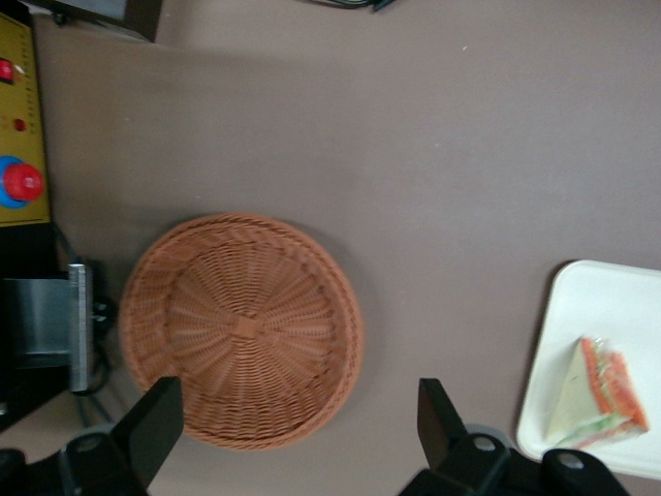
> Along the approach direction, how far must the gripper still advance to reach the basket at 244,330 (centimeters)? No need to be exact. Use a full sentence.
In the pointing direction, the distance still to close between the jaws and the basket at 244,330 is 33 cm.
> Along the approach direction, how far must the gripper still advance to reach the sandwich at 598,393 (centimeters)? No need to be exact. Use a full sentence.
In the pointing direction, the distance still to close between the jaws and the sandwich at 598,393 is 25 cm.
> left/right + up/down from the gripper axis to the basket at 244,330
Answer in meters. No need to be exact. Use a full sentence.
To line the gripper up with the basket at 244,330 in its own frame, it should move 0.10 m to the left and 0.10 m down.
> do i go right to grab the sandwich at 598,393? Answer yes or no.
yes
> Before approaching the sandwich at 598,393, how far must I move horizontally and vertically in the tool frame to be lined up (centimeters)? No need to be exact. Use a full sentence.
Aligning the claw with the sandwich at 598,393 in the gripper frame takes 30 cm to the right and 14 cm down.
